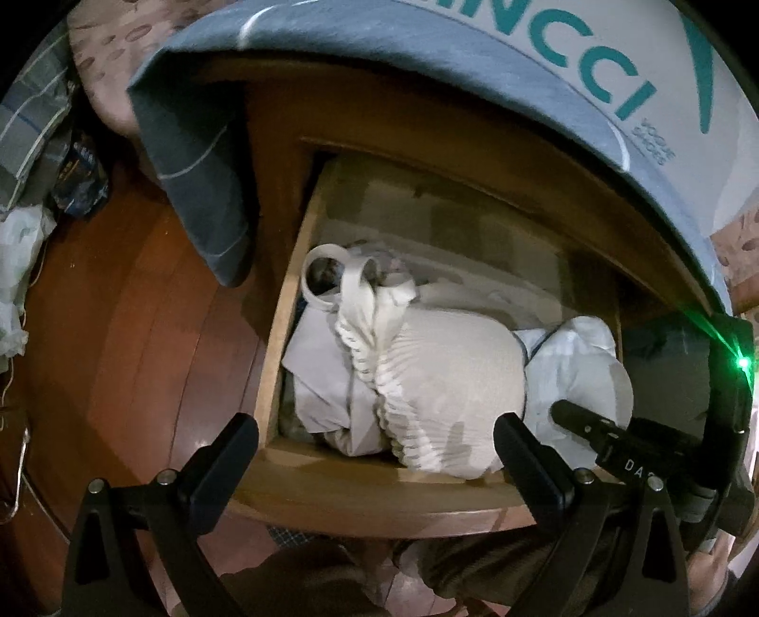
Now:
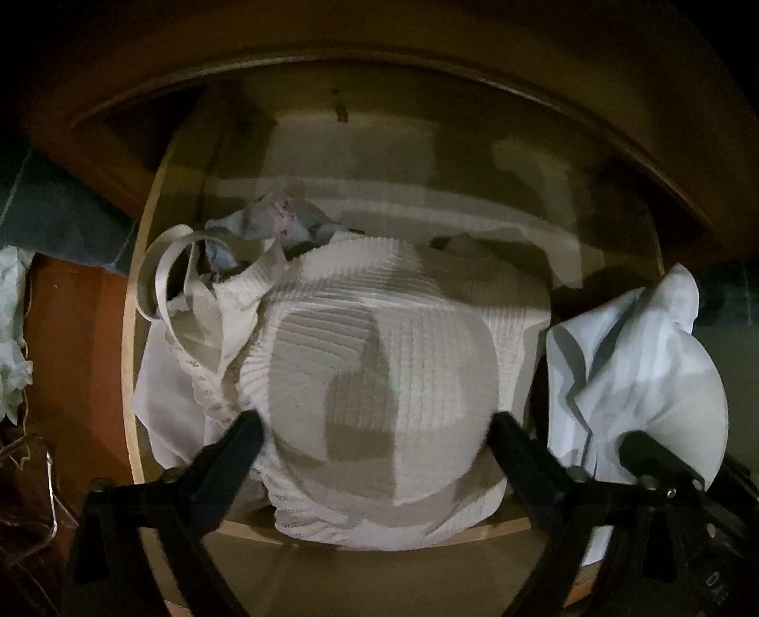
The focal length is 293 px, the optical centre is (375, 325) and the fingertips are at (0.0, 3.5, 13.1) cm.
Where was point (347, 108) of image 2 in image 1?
[424, 190]
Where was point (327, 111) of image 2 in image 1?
[409, 188]
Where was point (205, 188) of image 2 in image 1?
[322, 221]
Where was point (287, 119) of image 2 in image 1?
[377, 185]
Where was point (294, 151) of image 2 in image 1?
[382, 212]
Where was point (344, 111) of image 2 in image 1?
[421, 191]
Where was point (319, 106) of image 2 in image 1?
[406, 184]
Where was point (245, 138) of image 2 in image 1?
[343, 191]
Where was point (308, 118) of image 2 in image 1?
[395, 190]
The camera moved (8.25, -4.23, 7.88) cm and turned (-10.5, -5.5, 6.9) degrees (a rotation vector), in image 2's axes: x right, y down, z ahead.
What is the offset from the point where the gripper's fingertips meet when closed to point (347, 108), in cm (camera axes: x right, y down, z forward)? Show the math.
Match in image 1: (424, 190)
Lens distortion: too large to triangulate
Depth by eye ~ 17.9 cm
Right of the camera ~ -2.1 cm
Down from the camera ~ -16.7 cm
Offset = (right, down, depth) - fingertips = (-2.1, -16.7, 17.9) - (0.0, 3.5, 13.1) = (-2.1, -20.2, 4.8) cm
Between the fingers? no
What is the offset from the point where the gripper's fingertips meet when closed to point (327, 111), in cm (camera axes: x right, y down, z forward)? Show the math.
Match in image 1: (409, 188)
Lens distortion: too large to triangulate
Depth by eye ~ 18.2 cm
Right of the camera ~ -3.7 cm
Down from the camera ~ -16.8 cm
Offset = (right, down, depth) - fingertips = (-3.7, -16.8, 18.2) - (0.0, 3.5, 13.1) = (-3.7, -20.3, 5.1) cm
Between the fingers? no
